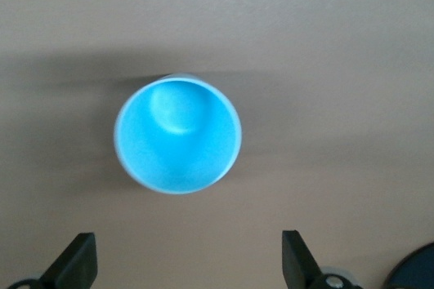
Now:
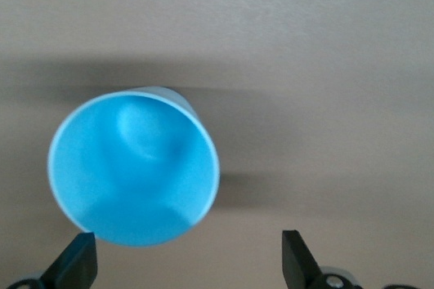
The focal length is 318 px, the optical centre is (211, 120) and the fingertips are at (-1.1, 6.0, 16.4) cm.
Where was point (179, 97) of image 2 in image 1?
[200, 79]
